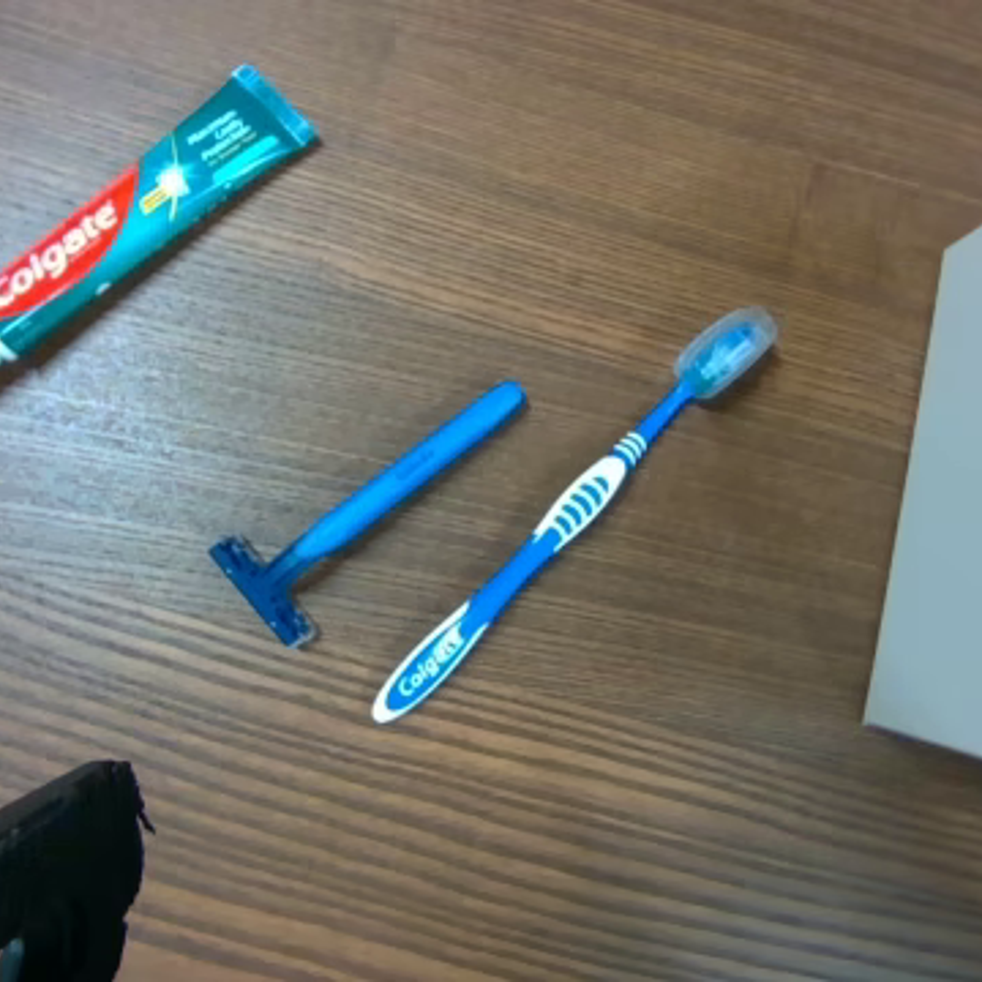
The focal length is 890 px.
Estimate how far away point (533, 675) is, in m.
0.300
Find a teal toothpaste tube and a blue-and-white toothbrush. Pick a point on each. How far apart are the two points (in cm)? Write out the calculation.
Teal toothpaste tube: at (246, 132), depth ≈ 29.6 cm
Blue-and-white toothbrush: at (737, 339), depth ≈ 30.4 cm
Difference in the image plane ≈ 18.0 cm
Depth difference = 30.4 - 29.6 = 0.8 cm
Straight-line distance = sqrt(difference in the image plane^2 + depth difference^2) = sqrt(18.0^2 + 0.8^2) = 18.0 cm
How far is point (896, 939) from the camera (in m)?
0.310
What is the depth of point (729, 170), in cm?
33.3
